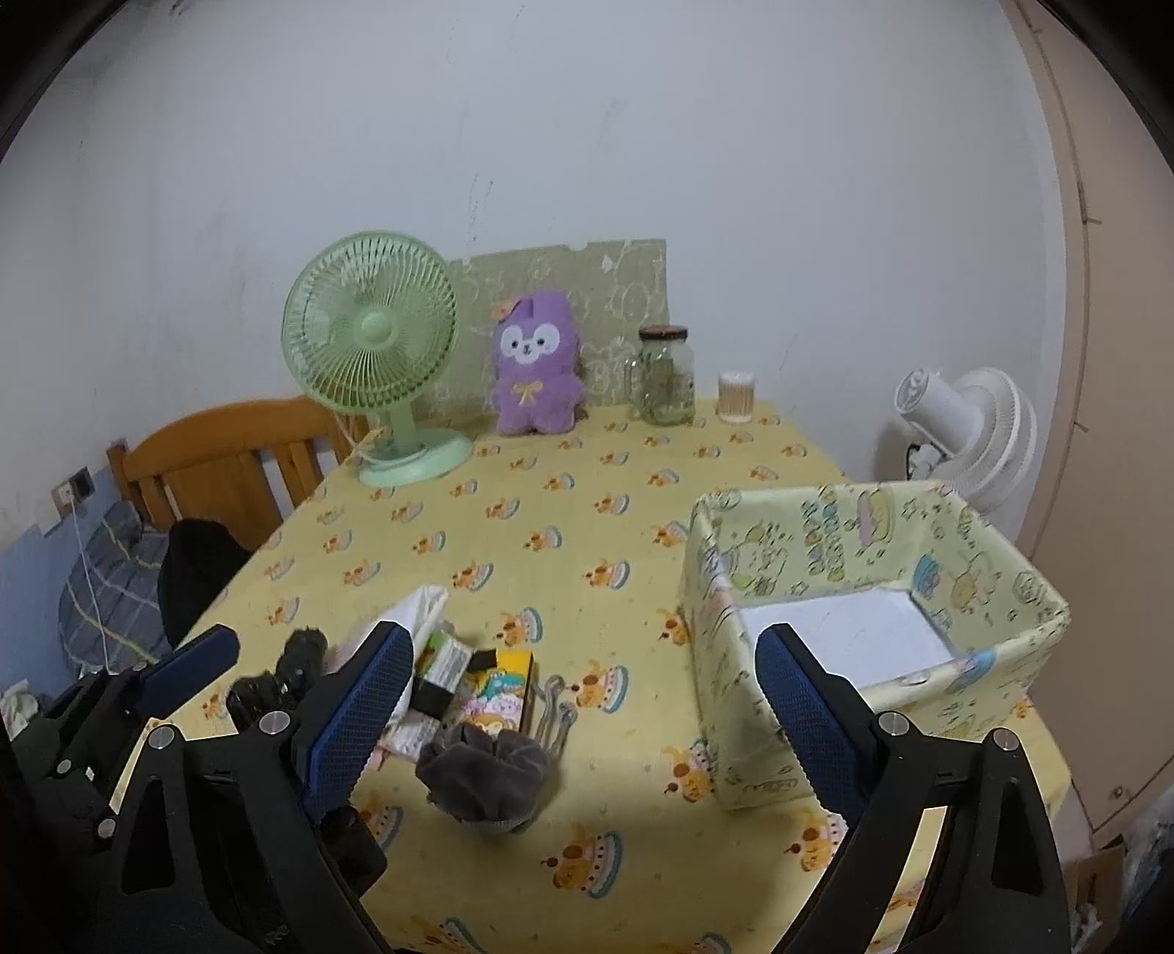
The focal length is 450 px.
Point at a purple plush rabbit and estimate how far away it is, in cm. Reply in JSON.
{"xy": [540, 389], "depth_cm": 62.8}
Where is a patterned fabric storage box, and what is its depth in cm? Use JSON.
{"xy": [760, 548], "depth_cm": 26.7}
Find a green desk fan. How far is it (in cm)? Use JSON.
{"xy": [368, 326], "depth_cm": 41.8}
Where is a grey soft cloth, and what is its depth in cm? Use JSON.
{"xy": [483, 780], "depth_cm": 16.2}
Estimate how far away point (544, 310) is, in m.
0.64
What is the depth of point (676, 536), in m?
0.40
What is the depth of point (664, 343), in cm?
59.5
